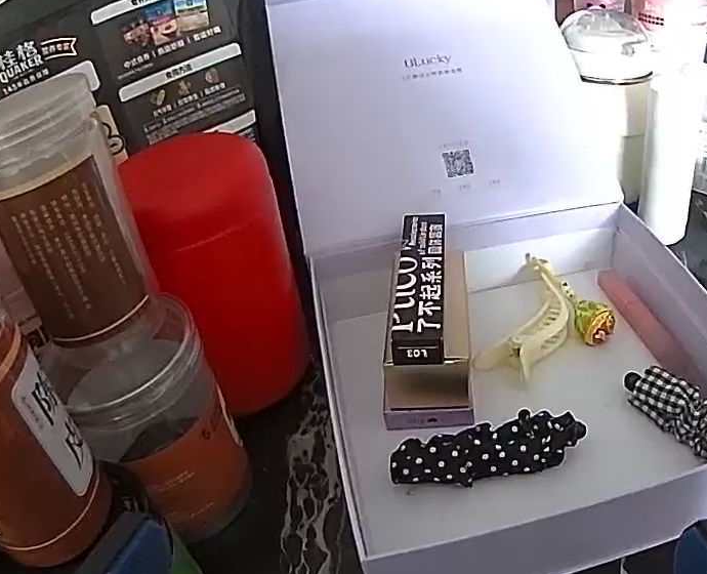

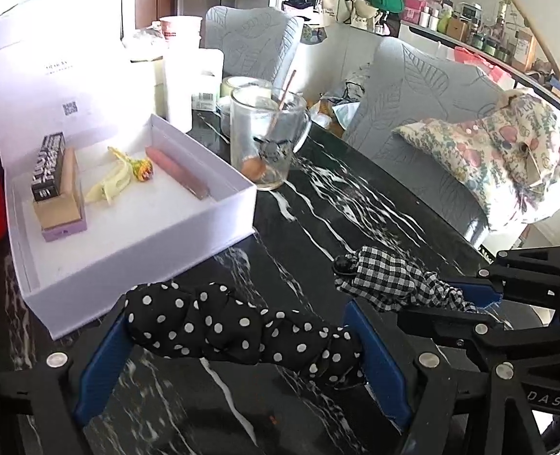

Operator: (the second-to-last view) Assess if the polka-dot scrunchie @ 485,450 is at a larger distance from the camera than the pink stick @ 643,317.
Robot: nope
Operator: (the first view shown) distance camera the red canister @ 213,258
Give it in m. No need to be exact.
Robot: around 0.31 m
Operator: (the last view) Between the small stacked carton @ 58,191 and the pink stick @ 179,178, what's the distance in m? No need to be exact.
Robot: around 0.15 m
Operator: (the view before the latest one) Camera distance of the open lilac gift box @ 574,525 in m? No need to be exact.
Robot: around 0.24 m
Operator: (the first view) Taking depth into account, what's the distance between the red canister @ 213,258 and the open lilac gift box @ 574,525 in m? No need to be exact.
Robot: around 0.21 m
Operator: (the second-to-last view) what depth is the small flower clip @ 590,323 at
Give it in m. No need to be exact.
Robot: around 0.37 m
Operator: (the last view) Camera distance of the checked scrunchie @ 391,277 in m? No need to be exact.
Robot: around 0.14 m
